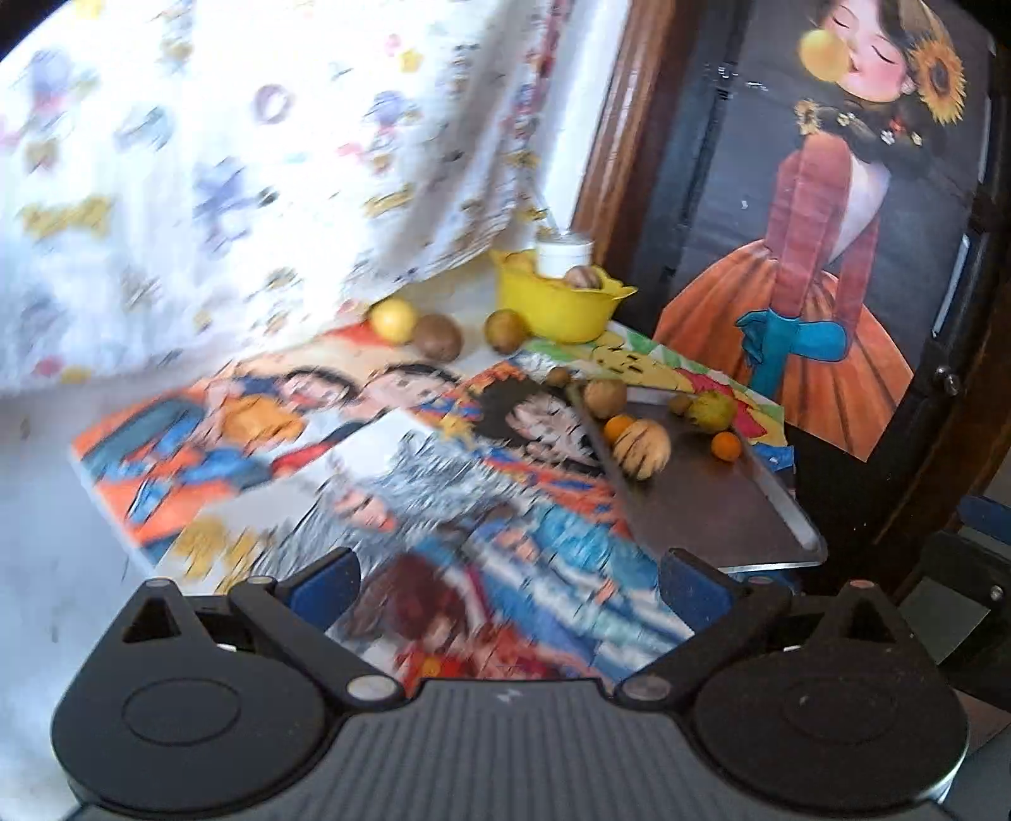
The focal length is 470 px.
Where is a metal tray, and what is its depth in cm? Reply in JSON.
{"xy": [735, 514], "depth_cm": 38.8}
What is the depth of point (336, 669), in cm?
6.3
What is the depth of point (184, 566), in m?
0.192
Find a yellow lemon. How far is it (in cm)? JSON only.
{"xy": [391, 317], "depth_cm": 50.5}
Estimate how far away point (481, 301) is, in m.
0.727
